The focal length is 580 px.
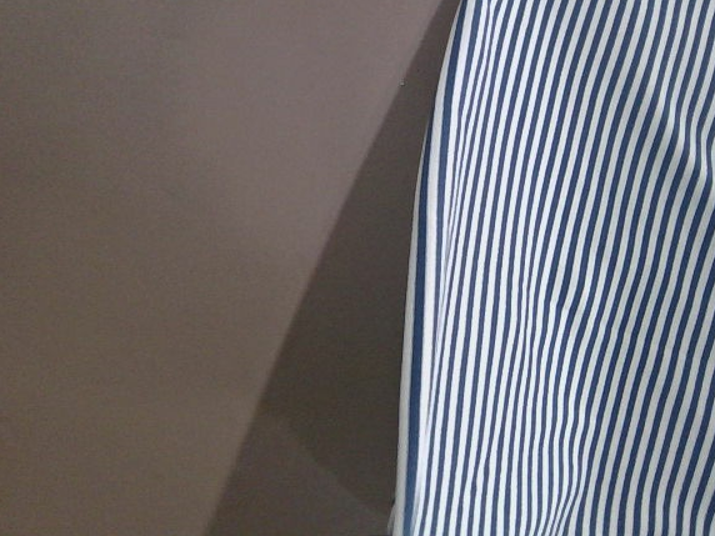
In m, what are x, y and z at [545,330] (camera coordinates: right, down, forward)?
(0.078, 0.026, 0.242)

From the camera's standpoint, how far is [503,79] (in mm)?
246

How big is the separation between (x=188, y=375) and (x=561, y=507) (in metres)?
0.159

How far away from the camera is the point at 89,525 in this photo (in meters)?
0.223

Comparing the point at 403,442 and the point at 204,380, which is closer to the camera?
the point at 403,442

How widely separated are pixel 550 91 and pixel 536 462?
0.155 m

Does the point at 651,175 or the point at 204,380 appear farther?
the point at 651,175

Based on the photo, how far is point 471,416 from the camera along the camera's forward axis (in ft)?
0.743

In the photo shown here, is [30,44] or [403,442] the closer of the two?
[403,442]

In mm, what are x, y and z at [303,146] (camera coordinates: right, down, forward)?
(-23, -50, 241)

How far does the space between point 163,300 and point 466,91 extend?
15.1 centimetres

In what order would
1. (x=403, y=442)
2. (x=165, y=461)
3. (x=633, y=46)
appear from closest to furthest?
(x=403, y=442) < (x=165, y=461) < (x=633, y=46)

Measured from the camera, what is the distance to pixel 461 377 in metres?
0.227

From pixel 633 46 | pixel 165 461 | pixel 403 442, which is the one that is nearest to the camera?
pixel 403 442

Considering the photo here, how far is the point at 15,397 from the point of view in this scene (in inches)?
8.82

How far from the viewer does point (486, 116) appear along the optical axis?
0.795 ft

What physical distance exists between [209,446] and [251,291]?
0.063m

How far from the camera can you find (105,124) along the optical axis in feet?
0.771

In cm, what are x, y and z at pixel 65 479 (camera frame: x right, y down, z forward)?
(-11.2, 8.1, 22.3)

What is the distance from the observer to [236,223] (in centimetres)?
23.7

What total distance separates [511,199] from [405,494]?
12.8 cm

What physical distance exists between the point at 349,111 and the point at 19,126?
13.3cm

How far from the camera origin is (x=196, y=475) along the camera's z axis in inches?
8.97
